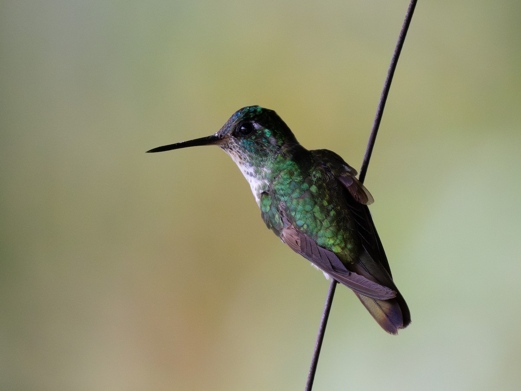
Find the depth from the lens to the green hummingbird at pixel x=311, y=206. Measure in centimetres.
15.1

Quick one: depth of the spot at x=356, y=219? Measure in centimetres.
15.5

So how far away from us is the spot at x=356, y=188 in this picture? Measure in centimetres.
15.1

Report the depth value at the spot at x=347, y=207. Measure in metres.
0.153

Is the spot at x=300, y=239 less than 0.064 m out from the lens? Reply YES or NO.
NO

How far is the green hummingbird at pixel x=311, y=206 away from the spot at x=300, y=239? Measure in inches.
0.4

